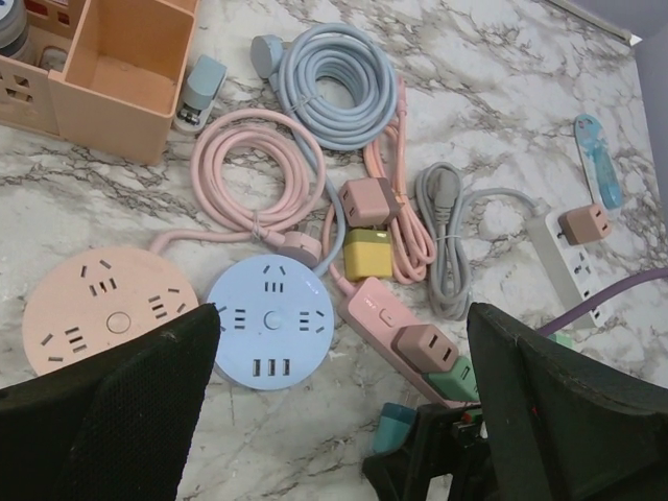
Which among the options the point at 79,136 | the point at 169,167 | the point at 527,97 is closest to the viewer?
the point at 79,136

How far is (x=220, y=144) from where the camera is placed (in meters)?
0.387

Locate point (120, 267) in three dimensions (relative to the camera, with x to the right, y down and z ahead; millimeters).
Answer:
(-148, 12, 325)

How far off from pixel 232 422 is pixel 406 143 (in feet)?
1.090

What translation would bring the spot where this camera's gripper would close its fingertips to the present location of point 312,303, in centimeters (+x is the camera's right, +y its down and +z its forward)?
(-2.1, 2.4, 23.3)

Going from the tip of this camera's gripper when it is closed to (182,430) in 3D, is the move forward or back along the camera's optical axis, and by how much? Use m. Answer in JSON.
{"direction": "back", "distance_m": 0.029}

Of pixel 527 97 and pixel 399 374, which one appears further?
pixel 527 97

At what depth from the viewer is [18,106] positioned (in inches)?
12.34

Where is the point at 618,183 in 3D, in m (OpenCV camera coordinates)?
(0.424, -0.101, 0.644)

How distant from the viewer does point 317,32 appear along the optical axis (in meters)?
0.414

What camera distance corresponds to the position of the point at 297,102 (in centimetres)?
41.0

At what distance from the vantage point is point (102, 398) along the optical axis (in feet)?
0.275

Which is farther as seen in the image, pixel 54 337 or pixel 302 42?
pixel 302 42

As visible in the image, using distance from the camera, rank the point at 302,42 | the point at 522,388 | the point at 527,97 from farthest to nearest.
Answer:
the point at 527,97 → the point at 302,42 → the point at 522,388

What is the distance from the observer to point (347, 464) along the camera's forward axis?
396 millimetres

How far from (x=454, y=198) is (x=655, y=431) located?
420 mm

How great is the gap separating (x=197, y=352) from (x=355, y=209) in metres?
0.294

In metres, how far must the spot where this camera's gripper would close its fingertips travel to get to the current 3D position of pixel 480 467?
0.217

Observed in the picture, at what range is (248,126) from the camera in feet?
1.317

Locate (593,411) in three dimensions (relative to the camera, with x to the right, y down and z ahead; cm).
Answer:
(4.1, 2.5, 6.8)

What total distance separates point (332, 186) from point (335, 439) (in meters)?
0.231

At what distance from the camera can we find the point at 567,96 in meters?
0.660

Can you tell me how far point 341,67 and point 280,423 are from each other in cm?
33.7

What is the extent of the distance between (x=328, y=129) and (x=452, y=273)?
0.631 feet

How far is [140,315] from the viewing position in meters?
0.324

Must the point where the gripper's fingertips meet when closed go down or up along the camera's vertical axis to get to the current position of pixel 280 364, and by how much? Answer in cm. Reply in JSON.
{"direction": "down", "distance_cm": 7.0}
